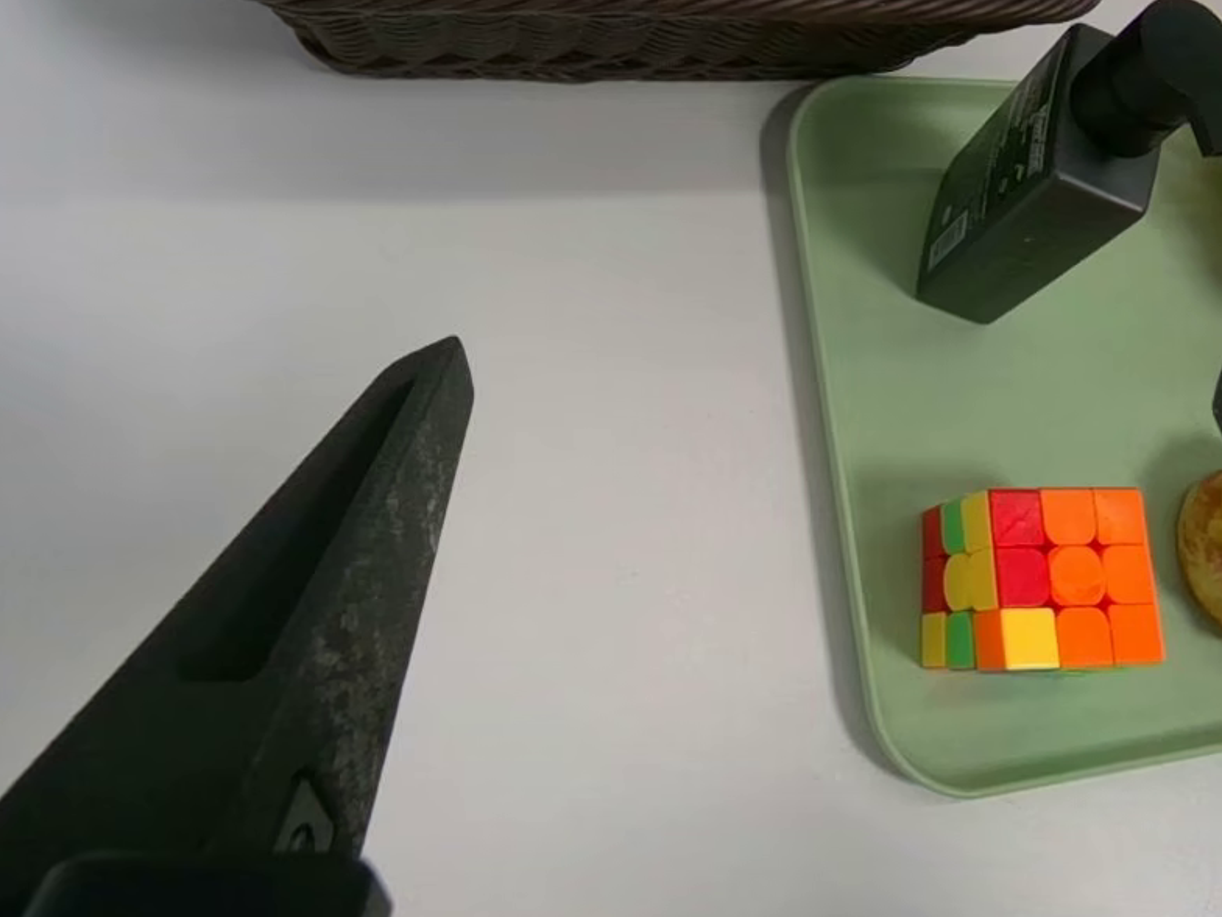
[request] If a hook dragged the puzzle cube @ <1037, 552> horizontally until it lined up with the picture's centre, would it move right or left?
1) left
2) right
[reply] 1
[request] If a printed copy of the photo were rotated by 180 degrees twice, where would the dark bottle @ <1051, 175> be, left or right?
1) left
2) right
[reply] 2
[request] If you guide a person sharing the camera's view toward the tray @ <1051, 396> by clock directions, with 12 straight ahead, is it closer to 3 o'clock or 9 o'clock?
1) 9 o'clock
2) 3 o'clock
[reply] 2
